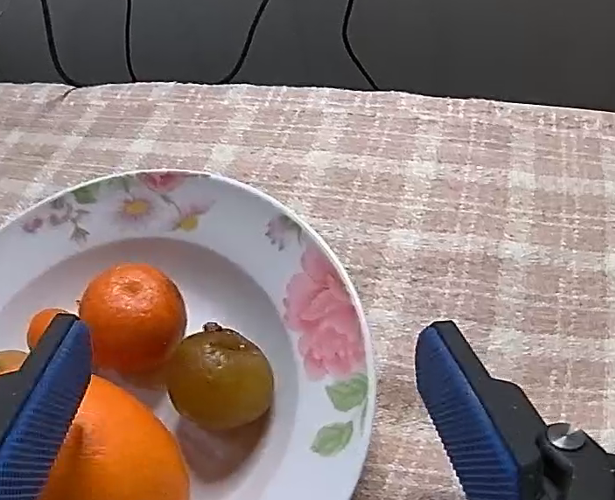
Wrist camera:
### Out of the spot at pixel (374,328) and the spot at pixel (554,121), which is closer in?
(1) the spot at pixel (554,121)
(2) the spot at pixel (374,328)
(2)

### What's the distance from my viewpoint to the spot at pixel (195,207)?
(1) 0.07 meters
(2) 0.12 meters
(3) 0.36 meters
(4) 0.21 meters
(4)

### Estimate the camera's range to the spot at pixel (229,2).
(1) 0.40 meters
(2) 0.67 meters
(1)

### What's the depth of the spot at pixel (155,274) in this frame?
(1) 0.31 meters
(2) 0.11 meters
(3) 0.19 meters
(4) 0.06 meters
(3)

